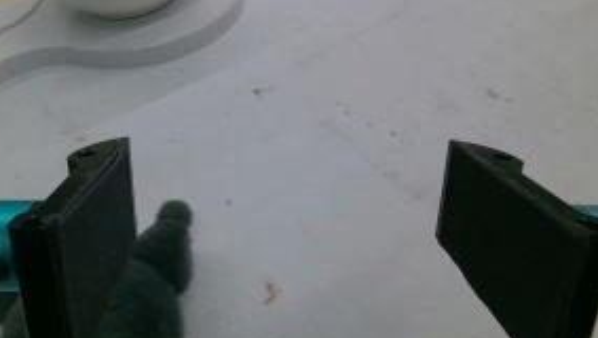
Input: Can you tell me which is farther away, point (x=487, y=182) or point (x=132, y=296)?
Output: Point (x=132, y=296).
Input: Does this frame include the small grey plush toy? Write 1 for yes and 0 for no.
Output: 1
